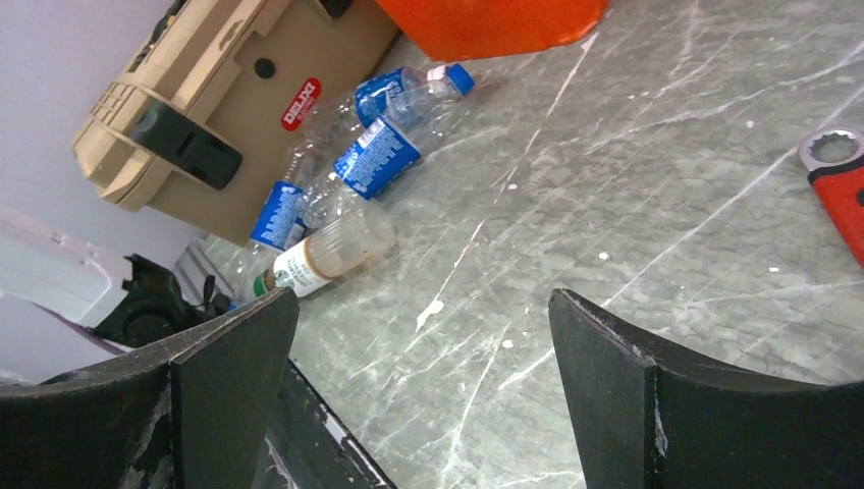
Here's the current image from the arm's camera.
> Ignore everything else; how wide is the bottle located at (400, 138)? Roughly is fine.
Around 2 inches
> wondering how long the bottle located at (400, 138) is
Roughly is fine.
Around 9 inches
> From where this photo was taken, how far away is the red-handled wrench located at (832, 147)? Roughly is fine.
Around 10 inches
